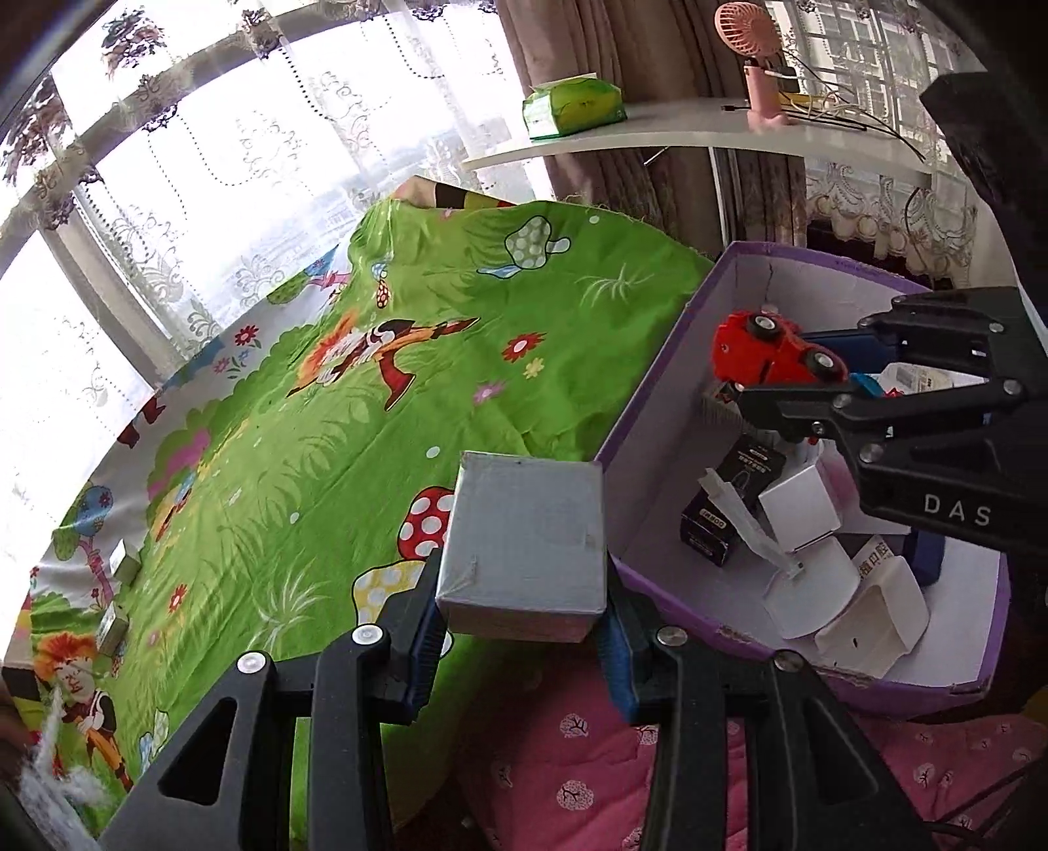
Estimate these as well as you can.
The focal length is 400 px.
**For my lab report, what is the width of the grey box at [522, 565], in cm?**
3.9 centimeters.

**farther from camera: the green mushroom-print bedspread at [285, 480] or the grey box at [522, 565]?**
The green mushroom-print bedspread.

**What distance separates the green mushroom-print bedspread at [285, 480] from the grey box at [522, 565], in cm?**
29.7 centimeters.

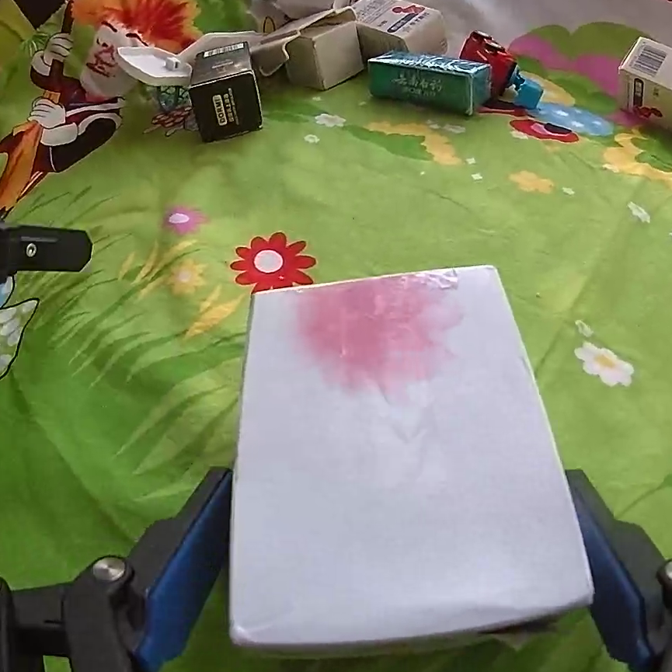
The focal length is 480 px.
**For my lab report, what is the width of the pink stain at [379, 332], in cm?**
3.6 centimeters.

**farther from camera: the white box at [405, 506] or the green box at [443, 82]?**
The green box.

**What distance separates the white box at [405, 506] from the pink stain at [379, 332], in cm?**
4.4 centimeters.

